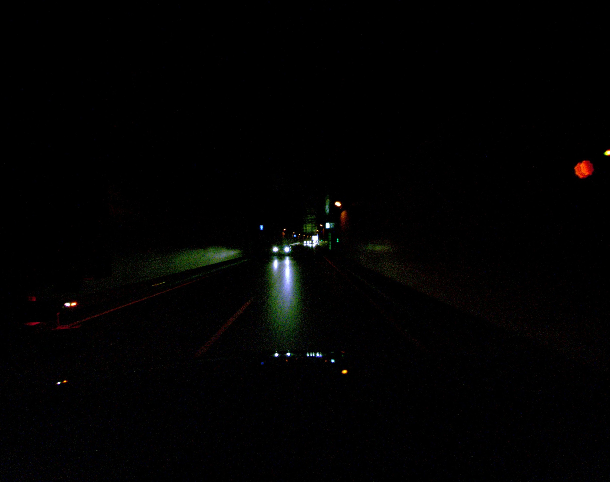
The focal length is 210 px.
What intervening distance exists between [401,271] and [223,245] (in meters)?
12.7

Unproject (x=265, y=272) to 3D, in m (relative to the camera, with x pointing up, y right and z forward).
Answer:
(-1.58, -2.17, 11.50)

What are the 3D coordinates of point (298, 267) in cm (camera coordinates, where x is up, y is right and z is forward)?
(-153, -48, 1370)

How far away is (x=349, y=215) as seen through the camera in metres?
13.7

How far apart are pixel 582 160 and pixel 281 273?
10.1 meters

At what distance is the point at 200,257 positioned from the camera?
12.1 metres

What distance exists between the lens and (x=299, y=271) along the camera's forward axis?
38.6ft

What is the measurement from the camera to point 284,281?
29.6ft

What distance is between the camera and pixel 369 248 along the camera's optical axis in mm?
9595

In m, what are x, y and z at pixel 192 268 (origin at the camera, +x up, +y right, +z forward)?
(-1.33, -5.97, 11.24)

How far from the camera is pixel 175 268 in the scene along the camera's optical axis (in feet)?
32.4

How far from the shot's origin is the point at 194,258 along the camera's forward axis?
448 inches

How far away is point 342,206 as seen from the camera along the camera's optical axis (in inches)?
645

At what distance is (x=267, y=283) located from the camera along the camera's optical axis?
8.63m
